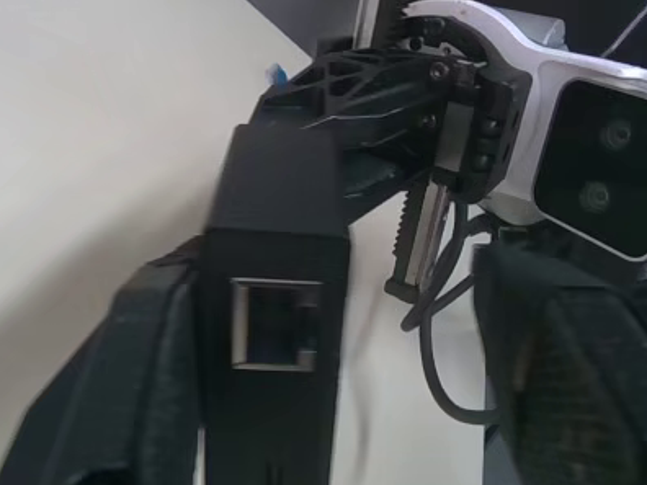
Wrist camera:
Give me the range from the camera to the spot at pixel (157, 268).
approximately 3.3 inches

Depth-wise, the spot at pixel (232, 418) or the spot at pixel (477, 61): which comes first?
the spot at pixel (232, 418)

Between the spot at pixel (495, 25) and the spot at pixel (646, 151), which is nearer the lens?
the spot at pixel (646, 151)

What's the camera's distance to the spot at pixel (631, 222)?
approximately 6.1 inches

What depth does the camera see the spot at pixel (584, 231) at?
approximately 6.4 inches

dist the spot at pixel (232, 418) to the spot at pixel (477, 61)?
approximately 5.1 inches

